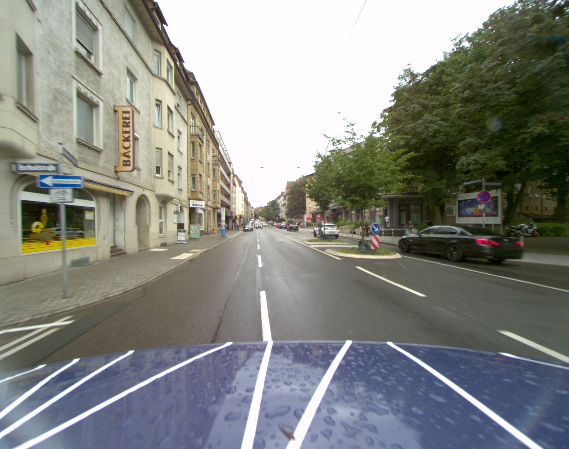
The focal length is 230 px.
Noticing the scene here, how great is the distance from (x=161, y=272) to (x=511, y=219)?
31.7m

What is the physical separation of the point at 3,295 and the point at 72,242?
2898 millimetres

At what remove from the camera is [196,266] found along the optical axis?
31.0 ft

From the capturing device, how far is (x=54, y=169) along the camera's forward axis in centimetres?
705

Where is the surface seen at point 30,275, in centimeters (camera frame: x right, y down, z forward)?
(-735, 148, 626)

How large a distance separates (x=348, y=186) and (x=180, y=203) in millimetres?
14600

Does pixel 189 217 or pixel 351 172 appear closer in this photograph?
pixel 351 172

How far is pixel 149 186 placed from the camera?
13470mm

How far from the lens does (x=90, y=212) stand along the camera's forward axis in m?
8.89

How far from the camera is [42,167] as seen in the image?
6.65 meters

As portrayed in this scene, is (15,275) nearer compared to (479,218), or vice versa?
(15,275)

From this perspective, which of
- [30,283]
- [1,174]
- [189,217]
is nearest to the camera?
[1,174]

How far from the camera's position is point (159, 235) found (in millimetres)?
15226

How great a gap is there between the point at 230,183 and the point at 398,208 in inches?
1554

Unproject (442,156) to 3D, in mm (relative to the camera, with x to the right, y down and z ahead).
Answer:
(10727, -4669, 16613)

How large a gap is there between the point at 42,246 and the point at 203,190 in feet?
60.7

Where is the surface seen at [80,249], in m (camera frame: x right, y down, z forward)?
(-7.60, 0.95, 8.18)

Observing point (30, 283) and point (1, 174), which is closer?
point (1, 174)

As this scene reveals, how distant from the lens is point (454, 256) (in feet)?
30.8

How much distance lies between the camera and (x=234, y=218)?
60.3 m

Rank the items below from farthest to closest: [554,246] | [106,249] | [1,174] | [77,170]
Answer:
[554,246], [106,249], [77,170], [1,174]

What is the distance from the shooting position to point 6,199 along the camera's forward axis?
5645 mm

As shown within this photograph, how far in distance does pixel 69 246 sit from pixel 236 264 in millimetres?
5864
